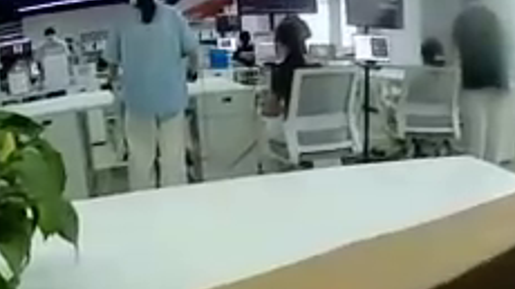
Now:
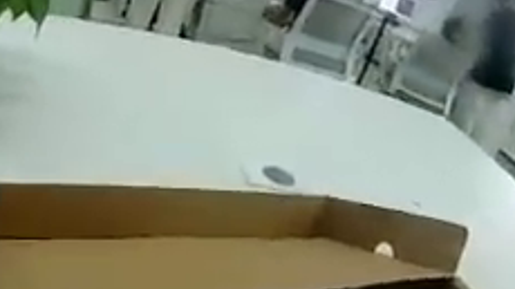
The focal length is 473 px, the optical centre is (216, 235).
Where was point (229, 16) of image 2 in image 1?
[226, 126]
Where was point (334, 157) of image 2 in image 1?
hidden
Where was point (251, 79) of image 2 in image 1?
[286, 202]
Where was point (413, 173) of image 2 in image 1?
hidden
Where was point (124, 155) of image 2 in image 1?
out of view
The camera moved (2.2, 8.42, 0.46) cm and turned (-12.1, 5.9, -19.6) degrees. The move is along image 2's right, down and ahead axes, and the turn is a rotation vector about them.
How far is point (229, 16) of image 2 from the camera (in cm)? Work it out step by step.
Same point in image 1: (226, 126)
Lens distortion: too large to triangulate
Depth by eye ≈ 279.1 cm
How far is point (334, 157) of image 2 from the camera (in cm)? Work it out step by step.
Same point in image 1: hidden, so can't triangulate
Depth by eye ≈ 65.1 cm
